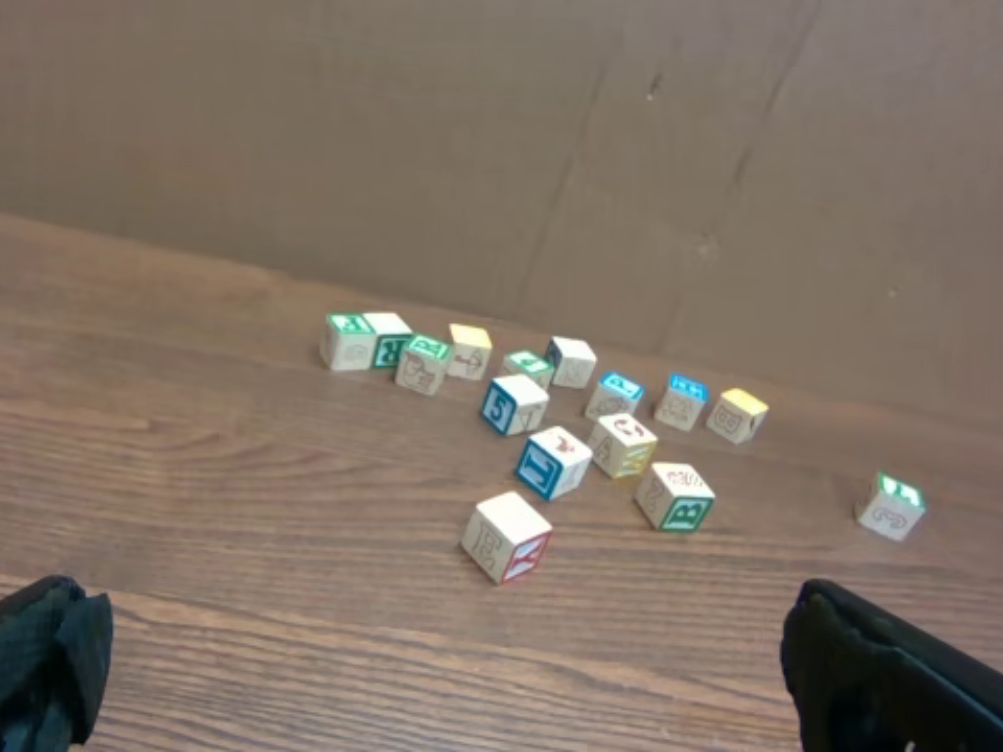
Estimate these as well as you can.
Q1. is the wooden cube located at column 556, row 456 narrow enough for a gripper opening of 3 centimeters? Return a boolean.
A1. False

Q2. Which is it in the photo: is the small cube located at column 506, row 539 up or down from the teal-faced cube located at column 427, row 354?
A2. Down

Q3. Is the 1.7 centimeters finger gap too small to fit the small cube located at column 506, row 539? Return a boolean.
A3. True

